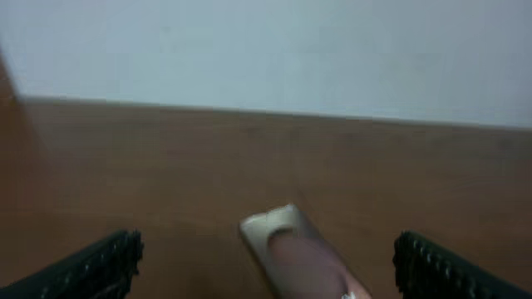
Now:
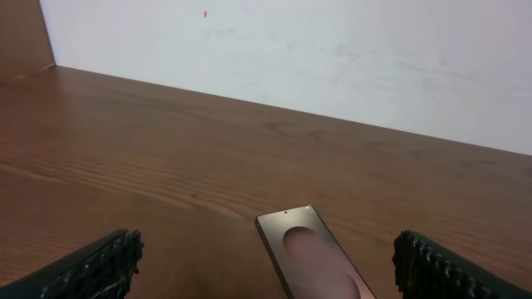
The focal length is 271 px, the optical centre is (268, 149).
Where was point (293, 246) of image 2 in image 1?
[279, 247]
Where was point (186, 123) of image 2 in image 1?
[162, 137]
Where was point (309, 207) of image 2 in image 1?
[292, 206]
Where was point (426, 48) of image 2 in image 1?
[391, 36]
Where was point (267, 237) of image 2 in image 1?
[250, 241]
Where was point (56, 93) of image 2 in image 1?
[23, 123]
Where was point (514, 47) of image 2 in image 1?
[473, 26]
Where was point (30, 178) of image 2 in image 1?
out of view
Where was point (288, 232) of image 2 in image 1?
[272, 235]
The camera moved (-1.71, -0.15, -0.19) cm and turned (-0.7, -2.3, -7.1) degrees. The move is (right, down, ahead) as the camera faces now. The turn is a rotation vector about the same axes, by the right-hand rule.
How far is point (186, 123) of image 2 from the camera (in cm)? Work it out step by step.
Match in image 1: (162, 137)
Lens distortion: small
With the camera's turn undone = (162, 137) rotated by (0.7, 2.3, 7.1) degrees = (177, 122)
Parallax in x = 177 − 186 = -9 px, too small to triangulate
Depth by eye ≈ 48.9 cm
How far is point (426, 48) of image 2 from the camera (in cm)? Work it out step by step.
Match in image 1: (391, 36)
Lens distortion: small
With the camera's turn undone = (391, 36) rotated by (0.7, 2.3, 7.1) degrees = (419, 47)
Parallax in x = 419 − 426 = -7 px, too small to triangulate
Depth by eye ≈ 52.6 cm
